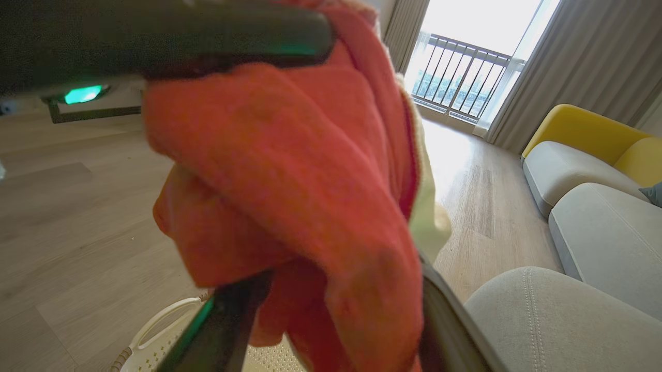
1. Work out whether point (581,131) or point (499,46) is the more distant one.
point (499,46)
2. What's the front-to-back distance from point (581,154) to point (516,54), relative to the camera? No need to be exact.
approx. 1.1 m
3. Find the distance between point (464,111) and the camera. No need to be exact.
approx. 3.3 m
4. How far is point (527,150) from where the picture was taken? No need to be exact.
approx. 2.4 m
